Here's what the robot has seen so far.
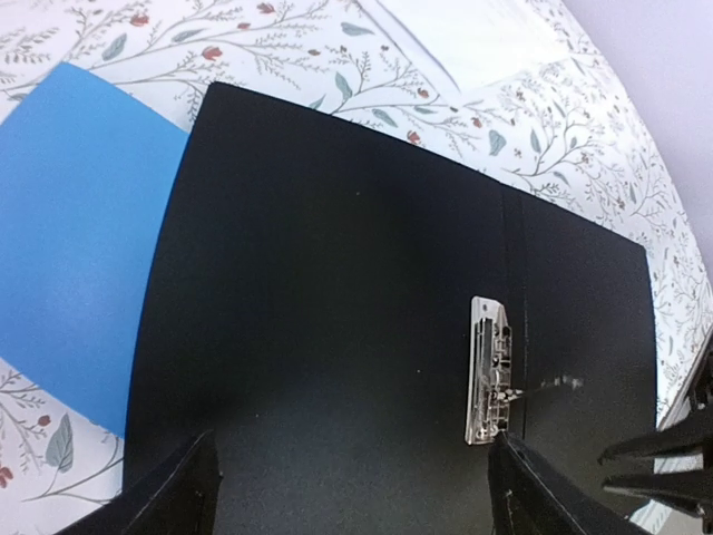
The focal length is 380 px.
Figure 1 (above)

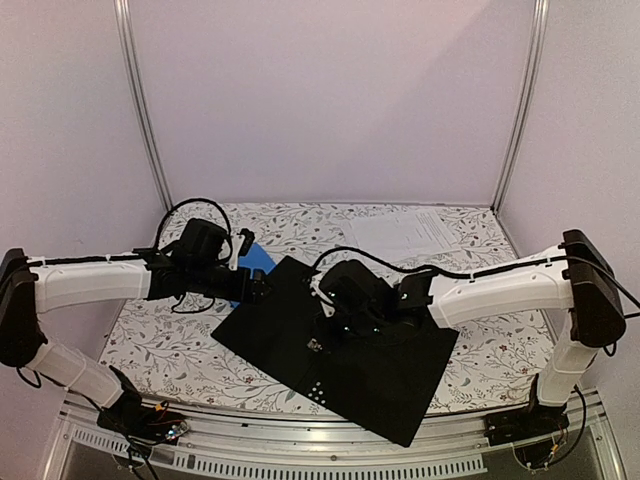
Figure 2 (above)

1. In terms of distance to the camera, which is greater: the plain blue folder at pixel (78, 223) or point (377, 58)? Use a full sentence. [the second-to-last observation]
Between point (377, 58) and the plain blue folder at pixel (78, 223), the one that lies farther from the camera is point (377, 58).
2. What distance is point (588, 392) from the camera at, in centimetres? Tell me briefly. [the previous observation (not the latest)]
The picture puts point (588, 392) at a depth of 27.3 cm.
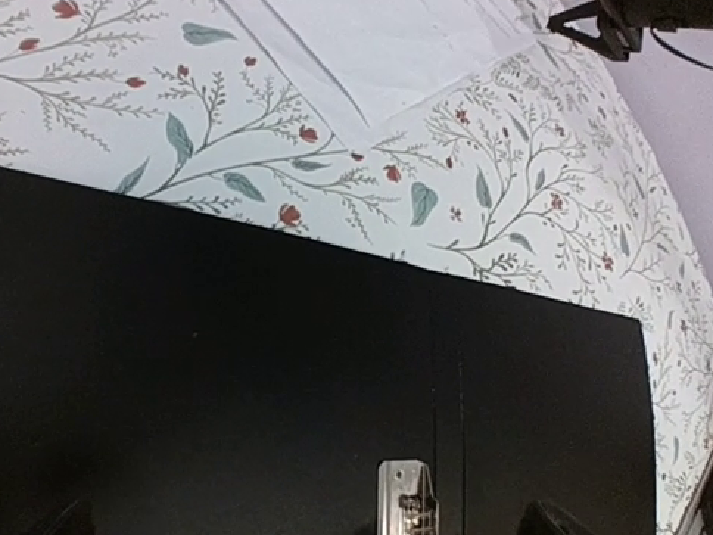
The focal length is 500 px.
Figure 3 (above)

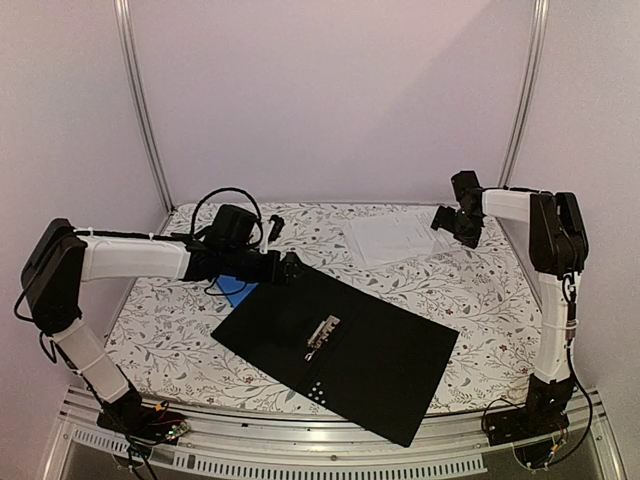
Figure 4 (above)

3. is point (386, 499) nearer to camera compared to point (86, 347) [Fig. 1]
No
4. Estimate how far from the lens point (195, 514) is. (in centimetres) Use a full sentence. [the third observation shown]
The estimated depth of point (195, 514) from the camera is 17.0 cm.
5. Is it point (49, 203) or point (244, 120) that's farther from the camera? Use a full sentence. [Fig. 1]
Between point (244, 120) and point (49, 203), the one that lies farther from the camera is point (244, 120).
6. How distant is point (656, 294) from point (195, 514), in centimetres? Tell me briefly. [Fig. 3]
distance from point (195, 514) to point (656, 294) is roughly 45.7 cm
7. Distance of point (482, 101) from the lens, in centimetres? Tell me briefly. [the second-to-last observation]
Looking through the camera, point (482, 101) is about 37.3 cm away.
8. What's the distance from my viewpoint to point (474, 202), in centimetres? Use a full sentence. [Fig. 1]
The estimated depth of point (474, 202) from the camera is 27.5 cm.
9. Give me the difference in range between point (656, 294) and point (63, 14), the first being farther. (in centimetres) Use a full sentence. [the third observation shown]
The front-to-back separation from point (63, 14) back to point (656, 294) is 22.9 cm.
